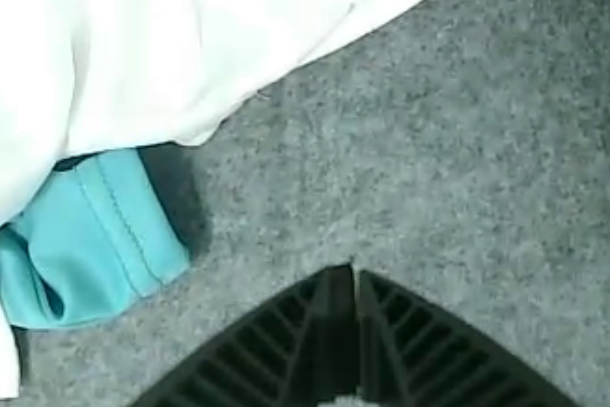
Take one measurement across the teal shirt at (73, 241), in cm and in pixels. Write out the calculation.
Real size: about 4.2 cm
Edge pixels: (40, 188), (118, 314)
Apparent size = sqrt((118 - 40)^2 + (314 - 188)^2) = 148 px
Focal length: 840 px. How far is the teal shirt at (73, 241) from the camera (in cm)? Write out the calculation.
Depth = focal length * real size / apparent size = 840 * 4.2 / 148 = 23.8 cm
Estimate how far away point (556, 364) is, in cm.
25.0
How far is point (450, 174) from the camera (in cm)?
25.1
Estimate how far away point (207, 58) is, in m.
0.233
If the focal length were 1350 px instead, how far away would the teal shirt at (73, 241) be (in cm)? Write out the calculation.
Depth = focal length * real size / apparent size = 1350 * 4.2 / 148 = 38.3 cm
